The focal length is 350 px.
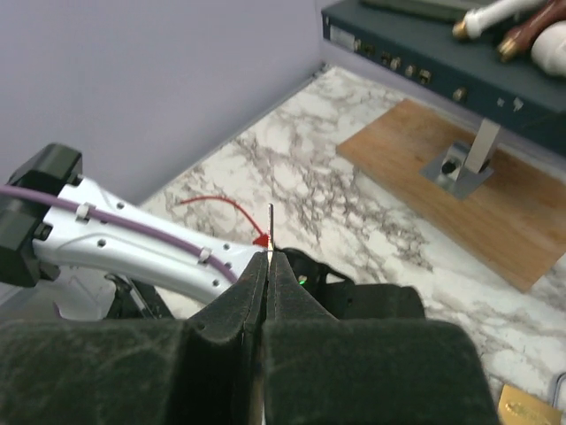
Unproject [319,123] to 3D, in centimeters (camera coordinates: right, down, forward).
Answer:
(8.3, -21.9, 83.8)

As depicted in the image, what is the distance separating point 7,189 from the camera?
251mm

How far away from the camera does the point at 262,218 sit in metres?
0.711

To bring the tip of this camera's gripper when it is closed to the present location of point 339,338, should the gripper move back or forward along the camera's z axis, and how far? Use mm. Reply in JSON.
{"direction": "back", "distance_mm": 116}

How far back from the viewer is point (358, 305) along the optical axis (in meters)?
0.323

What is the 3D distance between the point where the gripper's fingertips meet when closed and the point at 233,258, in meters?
0.155

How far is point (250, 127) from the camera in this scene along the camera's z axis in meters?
0.877

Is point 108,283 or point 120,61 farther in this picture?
point 120,61

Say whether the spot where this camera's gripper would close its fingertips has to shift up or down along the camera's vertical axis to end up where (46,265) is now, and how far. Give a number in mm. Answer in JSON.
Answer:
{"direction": "down", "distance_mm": 24}

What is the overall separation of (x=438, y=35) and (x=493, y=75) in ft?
0.310

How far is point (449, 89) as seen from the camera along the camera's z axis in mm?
387

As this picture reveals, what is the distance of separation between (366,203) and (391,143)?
0.514 feet

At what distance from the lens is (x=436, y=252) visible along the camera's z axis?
59.8 cm

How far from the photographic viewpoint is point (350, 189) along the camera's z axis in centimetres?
71.0

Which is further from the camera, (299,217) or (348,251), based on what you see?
(299,217)

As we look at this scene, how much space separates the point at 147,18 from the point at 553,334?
0.847m

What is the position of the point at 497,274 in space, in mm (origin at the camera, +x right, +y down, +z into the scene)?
(344, 97, 557)

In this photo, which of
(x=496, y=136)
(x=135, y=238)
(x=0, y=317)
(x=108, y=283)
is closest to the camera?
(x=135, y=238)

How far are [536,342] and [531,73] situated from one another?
377 mm

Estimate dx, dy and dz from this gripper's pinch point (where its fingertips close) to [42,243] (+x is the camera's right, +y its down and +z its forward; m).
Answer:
(-0.164, 0.001, 0.092)

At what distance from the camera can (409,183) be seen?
0.675 metres

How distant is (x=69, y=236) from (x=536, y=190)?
0.712 m

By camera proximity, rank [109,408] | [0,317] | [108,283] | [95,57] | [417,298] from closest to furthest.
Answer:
1. [109,408]
2. [417,298]
3. [108,283]
4. [95,57]
5. [0,317]

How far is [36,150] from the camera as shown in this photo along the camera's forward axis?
2.067 feet

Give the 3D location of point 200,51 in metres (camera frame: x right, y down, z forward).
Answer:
(-0.182, -0.348, 0.740)

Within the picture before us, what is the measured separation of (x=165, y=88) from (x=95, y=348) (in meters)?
0.789

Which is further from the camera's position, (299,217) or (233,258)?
(299,217)
